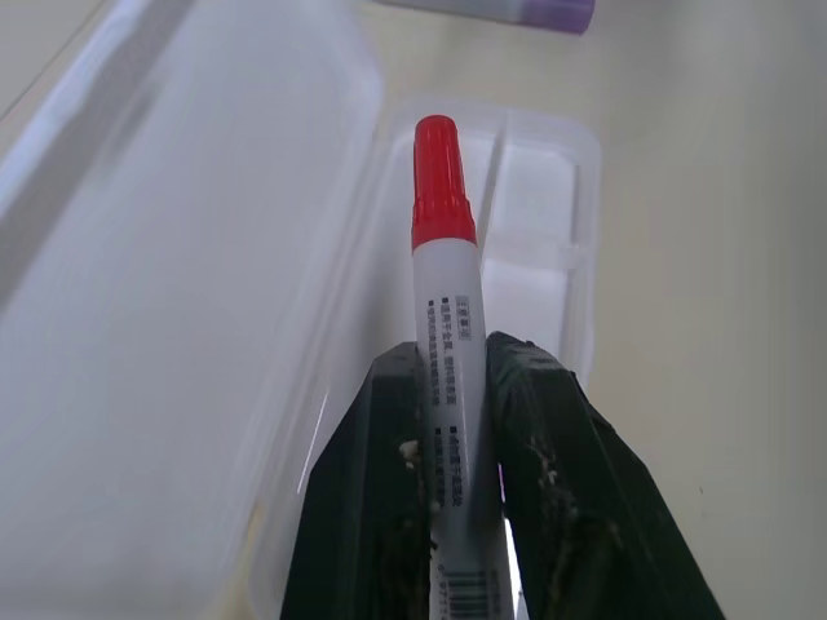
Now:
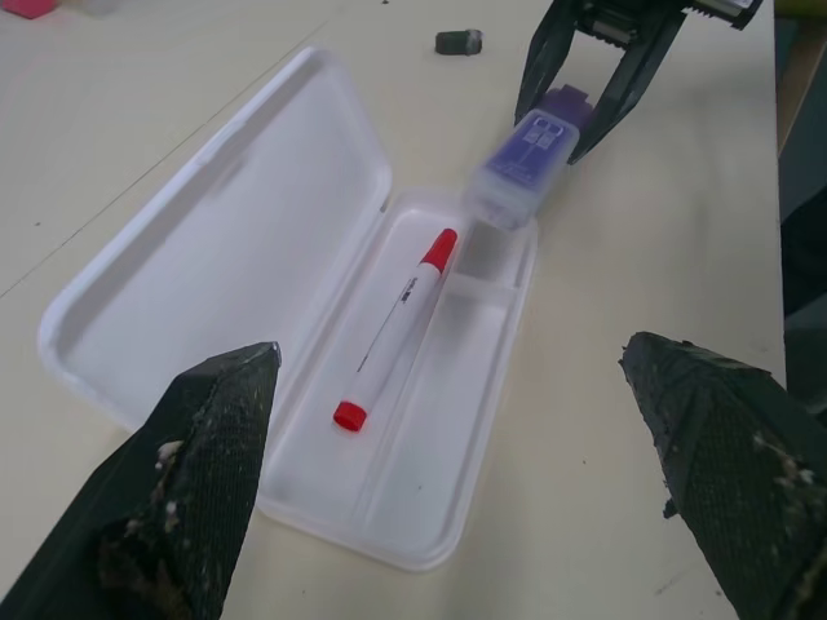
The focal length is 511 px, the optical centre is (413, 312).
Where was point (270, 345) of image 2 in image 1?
on the gripper
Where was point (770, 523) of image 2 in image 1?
on the gripper
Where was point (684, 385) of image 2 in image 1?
on the gripper
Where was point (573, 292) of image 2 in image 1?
[650, 242]
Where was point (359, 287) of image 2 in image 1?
[358, 261]
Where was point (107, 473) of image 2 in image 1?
on the gripper
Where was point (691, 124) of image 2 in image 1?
out of view
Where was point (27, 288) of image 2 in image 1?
out of view
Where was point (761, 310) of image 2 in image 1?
out of view
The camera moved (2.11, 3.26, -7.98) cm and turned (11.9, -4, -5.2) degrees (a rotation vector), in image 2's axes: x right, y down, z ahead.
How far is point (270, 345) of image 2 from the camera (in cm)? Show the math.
Match in image 1: it moves with the camera, so can't triangulate
Estimated depth ≈ 10.2 cm
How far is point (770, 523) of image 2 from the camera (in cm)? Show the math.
Match in image 1: it moves with the camera, so can't triangulate
Estimated depth ≈ 6.3 cm
